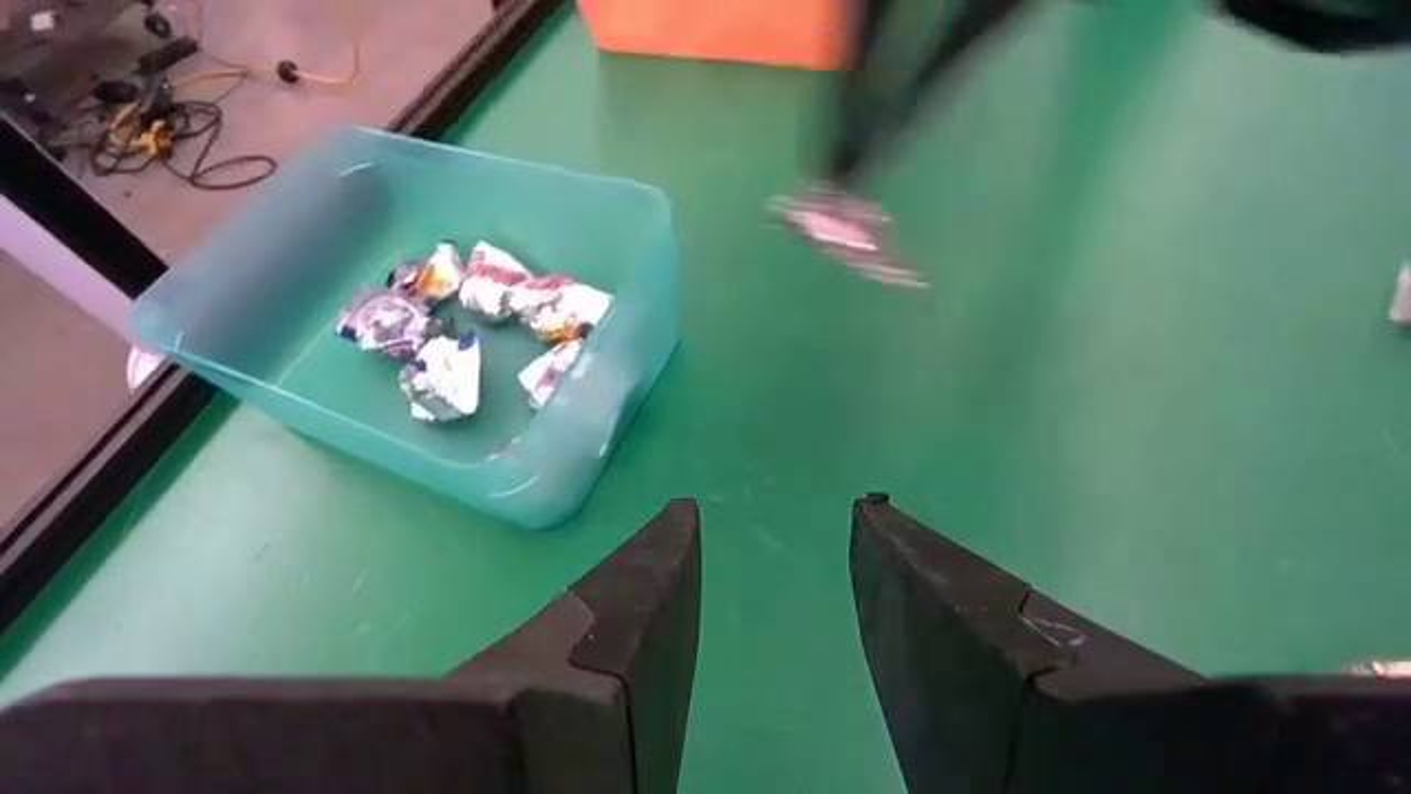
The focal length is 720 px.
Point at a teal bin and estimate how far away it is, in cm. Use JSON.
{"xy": [287, 265], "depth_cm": 31.6}
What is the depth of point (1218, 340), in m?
0.268
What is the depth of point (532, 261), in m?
0.329
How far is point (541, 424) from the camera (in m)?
0.221
